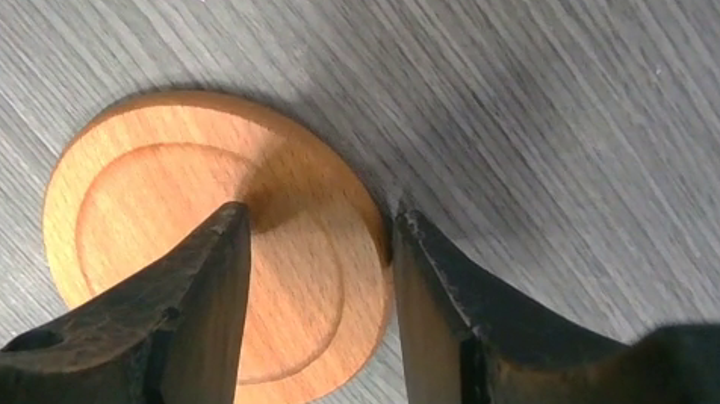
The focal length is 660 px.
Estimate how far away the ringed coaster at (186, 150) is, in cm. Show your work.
Actual size: about 8.7 cm
Edges: (70, 145), (382, 337)
Size in pixels = sqrt((382 - 70)^2 + (337 - 145)^2) = 366 px
Depth = focal length * actual size / size in pixels = 660 * 8.7 / 366 = 15.7 cm
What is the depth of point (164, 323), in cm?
8.2
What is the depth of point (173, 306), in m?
0.09
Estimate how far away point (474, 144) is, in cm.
14.0
